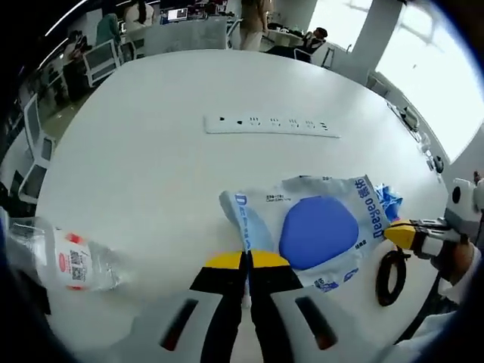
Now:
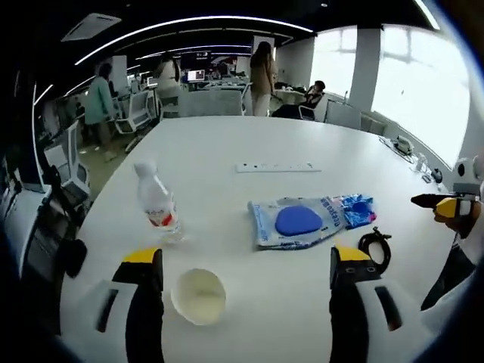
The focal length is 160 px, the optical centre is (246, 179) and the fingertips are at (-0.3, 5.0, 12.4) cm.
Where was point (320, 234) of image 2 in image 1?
[354, 256]
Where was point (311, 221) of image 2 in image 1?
[343, 231]
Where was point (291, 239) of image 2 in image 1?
[308, 275]
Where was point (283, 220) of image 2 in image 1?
[296, 231]
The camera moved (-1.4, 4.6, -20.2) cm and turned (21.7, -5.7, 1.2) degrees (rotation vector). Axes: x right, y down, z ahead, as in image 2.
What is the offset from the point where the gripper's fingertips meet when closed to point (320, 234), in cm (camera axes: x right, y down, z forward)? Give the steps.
Match in image 1: (354, 256)
Lens distortion: too large to triangulate
Depth by eye ≈ 30.2 cm
Right of the camera ≈ 15.8 cm
Down from the camera ≈ 11.7 cm
Offset = (right, down, depth) - fingertips = (15.8, 11.7, 30.2) - (-0.3, 5.0, 12.4) = (16.1, 6.7, 17.8) cm
Between the fingers? no
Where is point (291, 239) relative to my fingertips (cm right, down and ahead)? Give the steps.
Match in image 1: (308, 275)
Lens distortion: too large to triangulate
Depth by eye ≈ 29.2 cm
Right of the camera ≈ 8.9 cm
Down from the camera ≈ 11.8 cm
Offset = (right, down, depth) - fingertips = (8.9, 11.8, 29.2) - (-0.3, 5.0, 12.4) = (9.2, 6.8, 16.8) cm
Between the fingers? no
